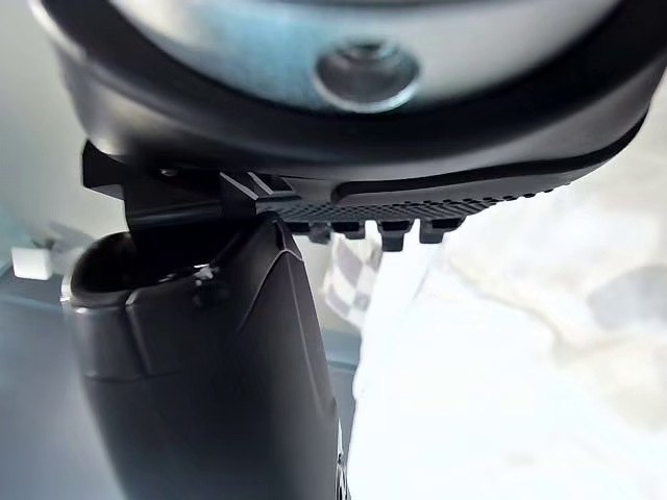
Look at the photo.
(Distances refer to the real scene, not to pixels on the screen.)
The direct distance between the spot at pixel [297, 329] and the spot at pixel [575, 230] works out to 18.9 centimeters.
The depth of the spot at pixel [272, 376] is 6.4 centimeters.
Of the spot at pixel [297, 329] and the spot at pixel [607, 70], the more distant from the viewpoint is the spot at pixel [297, 329].
From where the picture was taken, the spot at pixel [196, 201] is about 6.3 centimeters away.
The spot at pixel [575, 230] lies at roughly 18.6 centimeters from the camera.
The real-world distance between the spot at pixel [245, 215] and the spot at pixel [607, 70] is approximately 6.8 centimeters.
Looking through the camera, the spot at pixel [245, 215] is about 6.9 centimeters away.
The distance separating the spot at pixel [196, 201] and the spot at pixel [167, 208] is roughly 0.6 centimeters.
